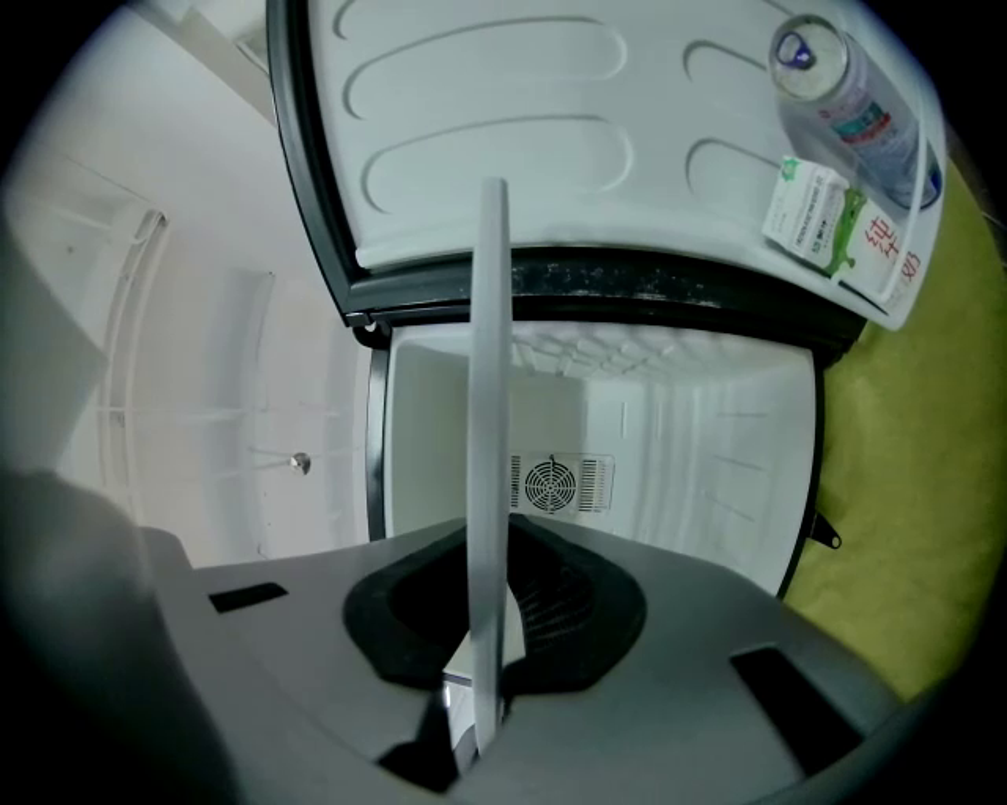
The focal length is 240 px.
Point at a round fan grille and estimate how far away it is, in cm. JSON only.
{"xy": [551, 485], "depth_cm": 34.7}
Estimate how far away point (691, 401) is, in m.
0.317
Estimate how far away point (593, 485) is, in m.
0.341
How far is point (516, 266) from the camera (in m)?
0.110
